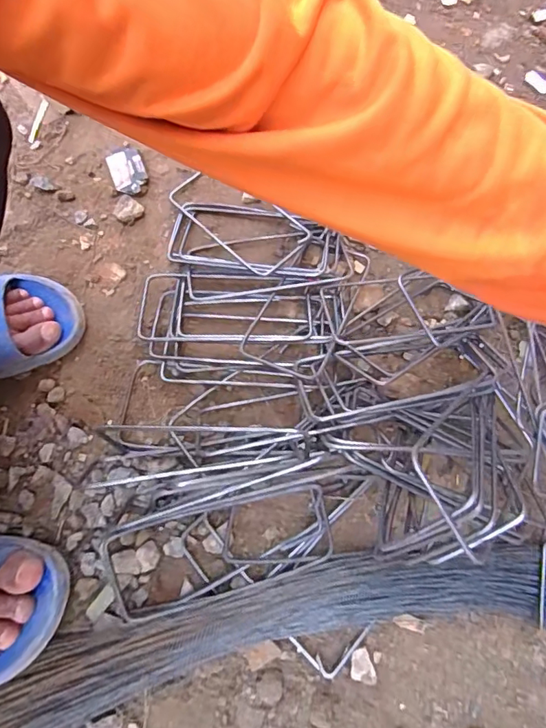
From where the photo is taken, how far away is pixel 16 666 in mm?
482

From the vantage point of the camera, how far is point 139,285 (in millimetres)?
592

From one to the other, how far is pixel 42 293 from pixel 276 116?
45.4 cm

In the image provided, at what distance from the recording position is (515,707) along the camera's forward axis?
491mm

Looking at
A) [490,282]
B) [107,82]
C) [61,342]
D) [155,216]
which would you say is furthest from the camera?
[155,216]

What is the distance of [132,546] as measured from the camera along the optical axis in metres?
0.523

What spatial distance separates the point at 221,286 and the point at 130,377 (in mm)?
146

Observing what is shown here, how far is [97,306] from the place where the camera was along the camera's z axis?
589mm

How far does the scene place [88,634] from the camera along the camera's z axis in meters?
0.502

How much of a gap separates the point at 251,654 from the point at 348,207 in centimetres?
44.0

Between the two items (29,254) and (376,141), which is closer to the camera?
(376,141)

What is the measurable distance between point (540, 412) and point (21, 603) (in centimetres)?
51.3

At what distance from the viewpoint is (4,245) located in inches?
23.62

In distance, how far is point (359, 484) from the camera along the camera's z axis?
1.743 ft

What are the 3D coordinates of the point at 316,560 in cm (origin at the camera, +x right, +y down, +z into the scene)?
(4.7, 18.1, 50.7)

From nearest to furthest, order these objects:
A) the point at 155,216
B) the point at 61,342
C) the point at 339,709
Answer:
the point at 339,709 < the point at 61,342 < the point at 155,216

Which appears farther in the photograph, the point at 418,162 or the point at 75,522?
the point at 75,522

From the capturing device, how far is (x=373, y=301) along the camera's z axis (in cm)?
56.1

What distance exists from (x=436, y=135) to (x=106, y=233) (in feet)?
1.727

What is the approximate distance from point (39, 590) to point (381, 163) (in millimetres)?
477

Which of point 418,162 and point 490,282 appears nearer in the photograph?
point 418,162

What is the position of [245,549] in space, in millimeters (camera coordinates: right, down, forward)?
(-23, 175, 527)

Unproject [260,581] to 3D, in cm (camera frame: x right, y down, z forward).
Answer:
(-0.7, 19.4, 50.1)
